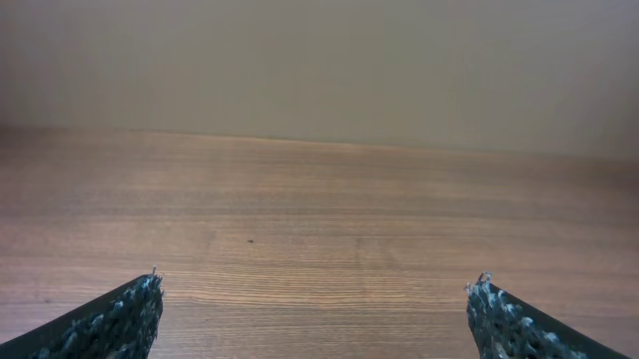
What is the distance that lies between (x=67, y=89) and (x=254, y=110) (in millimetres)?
327

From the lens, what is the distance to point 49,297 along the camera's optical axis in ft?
0.916

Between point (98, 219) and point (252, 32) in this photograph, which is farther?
point (252, 32)

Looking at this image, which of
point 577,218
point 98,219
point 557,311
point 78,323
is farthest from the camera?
point 577,218

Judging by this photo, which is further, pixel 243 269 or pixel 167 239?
pixel 167 239

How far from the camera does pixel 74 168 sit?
47.0cm

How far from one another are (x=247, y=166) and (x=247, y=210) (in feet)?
0.405

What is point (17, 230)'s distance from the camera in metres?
0.348

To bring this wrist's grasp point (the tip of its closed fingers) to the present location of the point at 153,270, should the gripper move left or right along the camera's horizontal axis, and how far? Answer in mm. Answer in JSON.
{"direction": "left", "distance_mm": 163}

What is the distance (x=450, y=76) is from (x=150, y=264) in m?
0.554

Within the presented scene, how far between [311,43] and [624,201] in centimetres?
57.8

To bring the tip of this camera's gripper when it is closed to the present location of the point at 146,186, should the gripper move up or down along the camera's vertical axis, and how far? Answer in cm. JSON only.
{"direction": "up", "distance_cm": 2.5}

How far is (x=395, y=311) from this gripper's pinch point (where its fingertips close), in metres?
0.233

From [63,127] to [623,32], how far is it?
100.6cm

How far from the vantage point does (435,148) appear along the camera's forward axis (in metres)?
0.650

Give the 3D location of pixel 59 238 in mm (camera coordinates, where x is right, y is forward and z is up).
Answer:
(-279, 343, -62)

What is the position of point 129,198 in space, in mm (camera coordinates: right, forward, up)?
(-247, 416, -24)

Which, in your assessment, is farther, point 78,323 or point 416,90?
point 416,90

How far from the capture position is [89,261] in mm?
319

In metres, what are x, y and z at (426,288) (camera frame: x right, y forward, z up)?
(0.108, 0.327, -0.110)

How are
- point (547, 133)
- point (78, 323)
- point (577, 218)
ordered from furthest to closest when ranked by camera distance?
point (547, 133) > point (577, 218) > point (78, 323)

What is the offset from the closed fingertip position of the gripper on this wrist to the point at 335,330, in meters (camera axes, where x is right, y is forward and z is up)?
(0.015, 0.181, -0.095)

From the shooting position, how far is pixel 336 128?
622mm

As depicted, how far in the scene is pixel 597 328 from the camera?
0.302 metres

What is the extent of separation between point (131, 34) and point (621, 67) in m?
0.861

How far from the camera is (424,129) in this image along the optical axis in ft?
2.069

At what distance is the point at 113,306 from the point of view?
73mm
